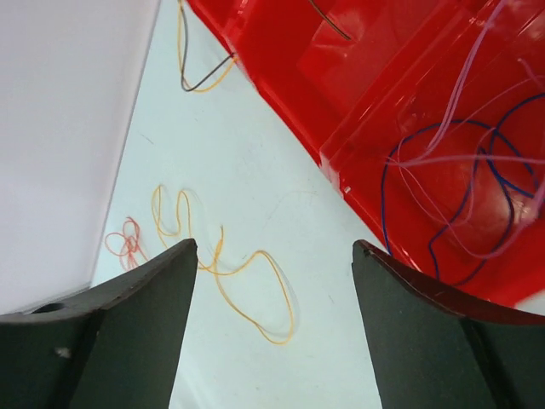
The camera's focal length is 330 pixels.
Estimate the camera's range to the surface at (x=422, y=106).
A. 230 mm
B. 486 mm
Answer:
A
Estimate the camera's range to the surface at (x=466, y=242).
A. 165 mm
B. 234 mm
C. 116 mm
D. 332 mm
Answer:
B
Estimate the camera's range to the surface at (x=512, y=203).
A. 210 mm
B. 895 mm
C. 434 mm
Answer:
A
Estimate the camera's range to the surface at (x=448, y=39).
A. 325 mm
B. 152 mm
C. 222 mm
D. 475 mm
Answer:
B
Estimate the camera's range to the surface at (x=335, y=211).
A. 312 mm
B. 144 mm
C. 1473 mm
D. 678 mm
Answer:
A
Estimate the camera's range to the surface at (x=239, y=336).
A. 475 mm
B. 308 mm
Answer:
A
